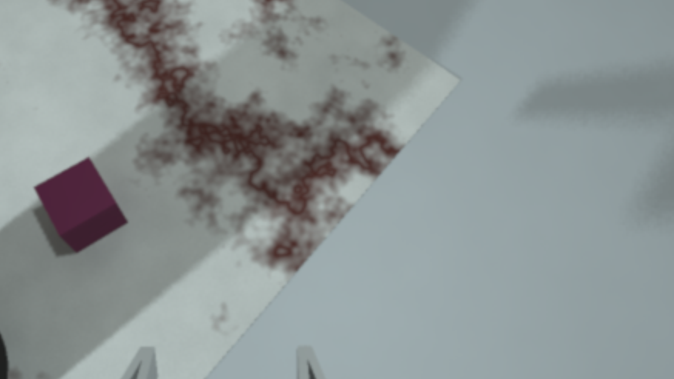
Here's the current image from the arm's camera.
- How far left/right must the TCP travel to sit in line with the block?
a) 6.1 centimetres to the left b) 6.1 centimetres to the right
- a)
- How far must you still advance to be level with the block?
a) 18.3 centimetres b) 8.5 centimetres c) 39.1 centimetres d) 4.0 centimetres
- b)
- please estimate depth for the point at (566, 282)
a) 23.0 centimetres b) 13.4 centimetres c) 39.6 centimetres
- a)
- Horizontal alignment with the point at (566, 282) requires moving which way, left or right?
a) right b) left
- a)
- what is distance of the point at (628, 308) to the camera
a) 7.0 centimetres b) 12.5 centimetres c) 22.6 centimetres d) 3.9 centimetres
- c)
